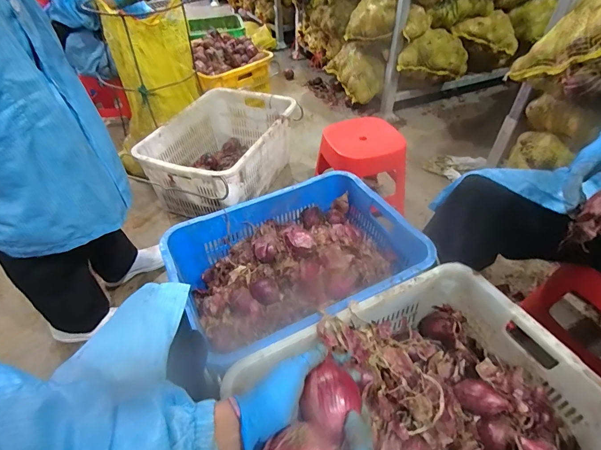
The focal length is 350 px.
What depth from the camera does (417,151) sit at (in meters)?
1.69

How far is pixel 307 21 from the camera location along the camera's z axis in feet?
7.04

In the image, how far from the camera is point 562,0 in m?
1.07

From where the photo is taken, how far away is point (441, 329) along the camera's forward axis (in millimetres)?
846

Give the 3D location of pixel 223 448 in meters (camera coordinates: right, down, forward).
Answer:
(-0.082, 0.237, 0.366)

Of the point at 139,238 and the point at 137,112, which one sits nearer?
the point at 139,238

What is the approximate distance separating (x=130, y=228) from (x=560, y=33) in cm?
155.9

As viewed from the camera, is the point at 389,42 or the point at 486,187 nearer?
the point at 486,187

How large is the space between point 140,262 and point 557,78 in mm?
1386

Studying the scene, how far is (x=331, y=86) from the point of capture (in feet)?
7.19

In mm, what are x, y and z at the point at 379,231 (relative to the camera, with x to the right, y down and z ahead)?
(233, 19, 1044)

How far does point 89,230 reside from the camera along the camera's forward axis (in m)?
0.75

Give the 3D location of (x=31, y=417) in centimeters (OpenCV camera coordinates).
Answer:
(-22.4, 16.1, 28.0)

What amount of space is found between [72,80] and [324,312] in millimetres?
705

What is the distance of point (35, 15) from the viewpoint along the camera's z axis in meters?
0.60

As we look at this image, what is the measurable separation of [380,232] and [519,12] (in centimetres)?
168.9

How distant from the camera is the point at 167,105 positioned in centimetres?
144.8

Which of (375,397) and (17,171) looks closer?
(17,171)

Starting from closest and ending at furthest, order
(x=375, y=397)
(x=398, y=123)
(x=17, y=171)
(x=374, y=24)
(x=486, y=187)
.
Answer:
(x=17, y=171)
(x=375, y=397)
(x=486, y=187)
(x=374, y=24)
(x=398, y=123)

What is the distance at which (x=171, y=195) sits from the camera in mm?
1280

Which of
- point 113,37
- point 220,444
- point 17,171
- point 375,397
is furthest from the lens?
point 113,37

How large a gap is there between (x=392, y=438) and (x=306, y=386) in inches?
14.10

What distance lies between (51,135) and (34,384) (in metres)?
0.49
